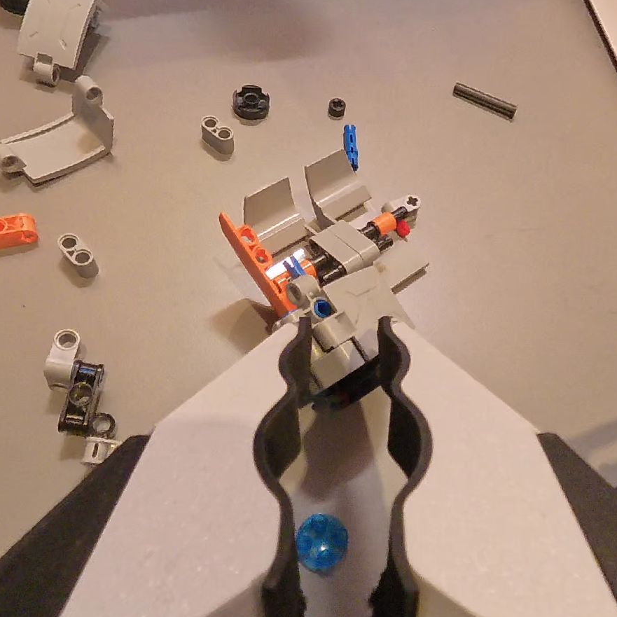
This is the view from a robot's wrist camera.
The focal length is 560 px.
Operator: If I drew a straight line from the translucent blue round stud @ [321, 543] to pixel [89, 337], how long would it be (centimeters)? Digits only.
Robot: 10.6
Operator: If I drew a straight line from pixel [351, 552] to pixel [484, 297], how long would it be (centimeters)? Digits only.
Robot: 11.2
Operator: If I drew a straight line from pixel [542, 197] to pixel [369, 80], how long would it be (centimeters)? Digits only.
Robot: 9.8
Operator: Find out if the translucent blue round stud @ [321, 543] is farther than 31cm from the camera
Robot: No.
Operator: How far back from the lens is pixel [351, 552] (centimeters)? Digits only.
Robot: 16.8
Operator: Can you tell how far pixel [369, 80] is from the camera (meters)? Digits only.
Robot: 0.282
